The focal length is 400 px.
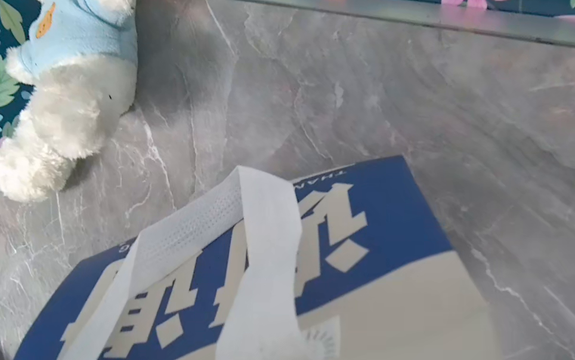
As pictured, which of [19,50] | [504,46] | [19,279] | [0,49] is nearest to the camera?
[504,46]

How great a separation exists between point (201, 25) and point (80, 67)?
0.483 ft

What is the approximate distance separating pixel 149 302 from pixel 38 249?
0.323 metres

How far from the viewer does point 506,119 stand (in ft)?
1.109

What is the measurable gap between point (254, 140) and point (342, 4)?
150 mm

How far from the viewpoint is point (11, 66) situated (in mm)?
435

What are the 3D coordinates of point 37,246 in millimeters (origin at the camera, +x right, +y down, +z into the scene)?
(-279, 69, 409)

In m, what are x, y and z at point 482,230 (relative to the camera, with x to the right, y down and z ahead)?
(0.137, 0.036, 0.310)

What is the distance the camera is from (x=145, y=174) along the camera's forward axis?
404mm

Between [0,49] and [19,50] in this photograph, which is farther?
[0,49]

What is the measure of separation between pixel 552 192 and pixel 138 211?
0.343 meters

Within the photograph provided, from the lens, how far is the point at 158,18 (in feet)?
1.567

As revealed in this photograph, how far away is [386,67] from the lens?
38.0 centimetres

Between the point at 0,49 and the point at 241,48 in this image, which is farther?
the point at 0,49

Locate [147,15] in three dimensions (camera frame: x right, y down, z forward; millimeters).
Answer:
(-172, -183, 485)

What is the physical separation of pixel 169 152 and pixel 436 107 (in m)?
0.247

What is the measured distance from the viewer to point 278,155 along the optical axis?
1.227 ft

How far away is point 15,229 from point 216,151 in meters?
0.261

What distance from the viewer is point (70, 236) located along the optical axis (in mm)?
402

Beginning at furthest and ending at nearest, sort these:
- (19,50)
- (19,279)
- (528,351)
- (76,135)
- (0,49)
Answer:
(0,49) > (19,50) > (19,279) > (76,135) > (528,351)

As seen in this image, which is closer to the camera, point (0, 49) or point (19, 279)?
point (19, 279)

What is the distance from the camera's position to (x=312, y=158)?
0.364 m

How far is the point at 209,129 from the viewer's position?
1.324ft
